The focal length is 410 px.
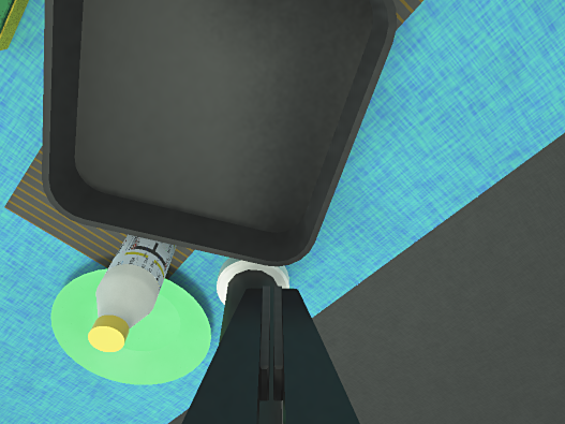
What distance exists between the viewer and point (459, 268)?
1.544m

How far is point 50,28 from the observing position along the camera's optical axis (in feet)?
1.041

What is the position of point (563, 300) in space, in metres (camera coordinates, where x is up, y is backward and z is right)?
(-0.340, -1.629, 1.092)

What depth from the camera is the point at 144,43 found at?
37.7 centimetres

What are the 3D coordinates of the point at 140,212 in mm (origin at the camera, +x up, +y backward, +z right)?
(0, -444, -155)

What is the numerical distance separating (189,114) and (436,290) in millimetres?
1424

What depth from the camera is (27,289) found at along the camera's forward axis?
52.3 cm

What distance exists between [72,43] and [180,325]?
0.365m

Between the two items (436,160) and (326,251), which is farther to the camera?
(326,251)

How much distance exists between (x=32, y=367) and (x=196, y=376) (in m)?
0.239

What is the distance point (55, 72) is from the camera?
34.0cm

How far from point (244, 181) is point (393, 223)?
18.2 cm

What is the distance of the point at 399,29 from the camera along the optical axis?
0.380 metres

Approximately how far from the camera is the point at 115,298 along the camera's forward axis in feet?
1.172

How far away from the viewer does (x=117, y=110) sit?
1.338 feet

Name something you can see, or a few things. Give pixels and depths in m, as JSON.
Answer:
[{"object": "plate", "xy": [147, 344], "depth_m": 0.569}, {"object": "bin", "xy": [206, 89], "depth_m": 0.400}, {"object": "bottle", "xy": [129, 290], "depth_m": 0.365}]
